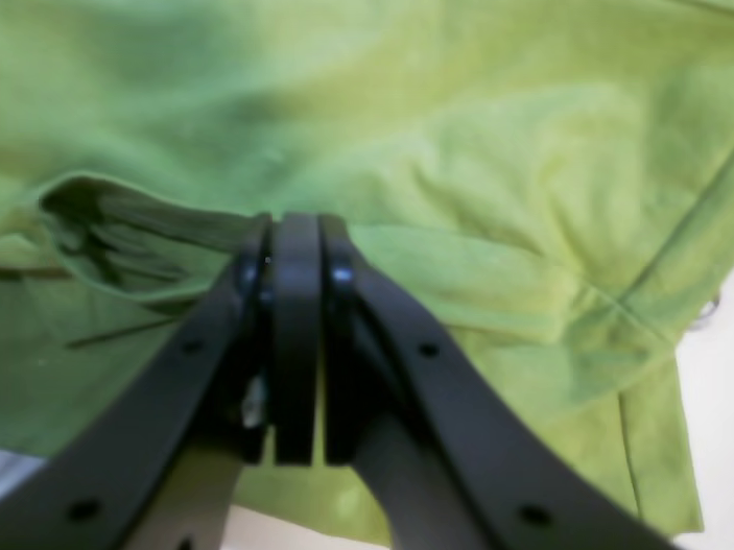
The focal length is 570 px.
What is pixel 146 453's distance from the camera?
62 mm

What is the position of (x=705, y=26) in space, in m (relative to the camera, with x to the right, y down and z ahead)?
(0.096, -0.071, 0.180)

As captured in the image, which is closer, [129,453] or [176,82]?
[129,453]

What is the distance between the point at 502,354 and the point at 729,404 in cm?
7.6

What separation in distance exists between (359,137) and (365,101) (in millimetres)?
10

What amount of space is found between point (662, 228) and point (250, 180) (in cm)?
12.2

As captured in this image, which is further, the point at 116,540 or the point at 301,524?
the point at 301,524

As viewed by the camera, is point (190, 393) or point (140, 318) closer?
point (190, 393)

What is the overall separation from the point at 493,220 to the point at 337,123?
54mm

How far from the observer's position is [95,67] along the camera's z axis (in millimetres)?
176

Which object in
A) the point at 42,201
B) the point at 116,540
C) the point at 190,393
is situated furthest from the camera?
the point at 42,201

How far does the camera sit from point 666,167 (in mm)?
177

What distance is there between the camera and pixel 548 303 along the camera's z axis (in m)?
0.17

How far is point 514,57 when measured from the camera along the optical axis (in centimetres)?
17.7

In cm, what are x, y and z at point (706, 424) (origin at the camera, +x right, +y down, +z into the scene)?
(10.6, 4.8, 19.0)

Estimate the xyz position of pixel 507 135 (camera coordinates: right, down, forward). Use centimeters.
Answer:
(4.0, -4.0, 17.3)

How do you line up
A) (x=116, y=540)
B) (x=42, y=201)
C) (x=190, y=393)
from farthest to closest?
(x=42, y=201), (x=190, y=393), (x=116, y=540)

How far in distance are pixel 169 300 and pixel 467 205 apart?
0.09m

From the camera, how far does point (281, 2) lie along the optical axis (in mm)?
182

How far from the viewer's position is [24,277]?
175mm

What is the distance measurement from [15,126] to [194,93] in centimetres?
5.9

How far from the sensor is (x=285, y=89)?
17.2cm

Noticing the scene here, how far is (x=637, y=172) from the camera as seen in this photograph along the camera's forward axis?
0.575ft
